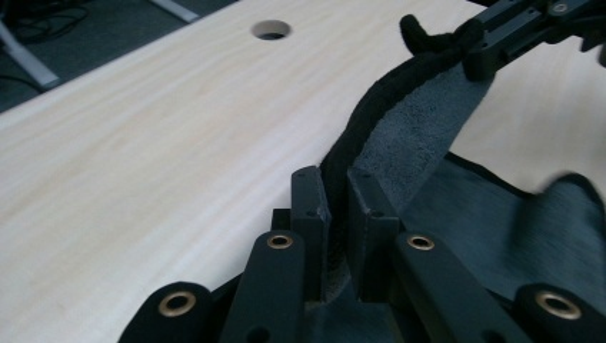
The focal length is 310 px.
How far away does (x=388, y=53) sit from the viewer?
0.360 meters

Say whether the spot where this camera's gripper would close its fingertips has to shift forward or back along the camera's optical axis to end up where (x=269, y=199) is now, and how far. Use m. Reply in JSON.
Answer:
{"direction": "forward", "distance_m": 0.124}

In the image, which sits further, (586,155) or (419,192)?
(586,155)

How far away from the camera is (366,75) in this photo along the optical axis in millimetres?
334

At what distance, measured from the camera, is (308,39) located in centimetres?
37.4

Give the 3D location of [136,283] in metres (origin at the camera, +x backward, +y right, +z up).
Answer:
(-0.197, -0.107, -0.072)

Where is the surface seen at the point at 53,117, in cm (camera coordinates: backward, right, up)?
(-28.5, -23.1, 5.0)

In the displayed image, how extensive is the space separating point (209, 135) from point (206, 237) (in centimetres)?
9.9

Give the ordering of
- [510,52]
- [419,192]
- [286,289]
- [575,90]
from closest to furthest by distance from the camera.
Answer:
[286,289] < [510,52] < [419,192] < [575,90]

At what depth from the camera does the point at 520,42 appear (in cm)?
16.4

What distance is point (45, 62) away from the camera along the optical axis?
148.6 cm

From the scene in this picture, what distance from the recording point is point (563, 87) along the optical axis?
331mm

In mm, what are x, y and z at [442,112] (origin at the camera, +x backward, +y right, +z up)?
(-162, 73, 31)

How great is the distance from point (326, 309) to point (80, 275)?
0.160 m

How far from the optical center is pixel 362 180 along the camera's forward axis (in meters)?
0.099

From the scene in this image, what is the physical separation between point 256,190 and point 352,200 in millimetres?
156

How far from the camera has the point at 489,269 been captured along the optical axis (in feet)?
0.669

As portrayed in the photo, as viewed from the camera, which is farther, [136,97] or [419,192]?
[136,97]

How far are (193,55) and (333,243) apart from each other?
31.5 centimetres

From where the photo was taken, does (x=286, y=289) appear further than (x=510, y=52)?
No

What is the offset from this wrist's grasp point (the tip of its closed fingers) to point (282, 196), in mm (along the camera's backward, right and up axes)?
(-126, -26, -12)

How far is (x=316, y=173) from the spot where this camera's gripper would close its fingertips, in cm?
0.8

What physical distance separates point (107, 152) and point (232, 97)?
0.120 meters

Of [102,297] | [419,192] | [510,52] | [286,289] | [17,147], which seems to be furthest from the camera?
[17,147]

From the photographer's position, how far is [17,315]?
18.5cm

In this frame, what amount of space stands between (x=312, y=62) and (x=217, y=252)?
0.762ft

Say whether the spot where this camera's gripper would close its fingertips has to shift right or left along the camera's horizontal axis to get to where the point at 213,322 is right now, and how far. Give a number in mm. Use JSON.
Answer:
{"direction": "left", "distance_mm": 27}
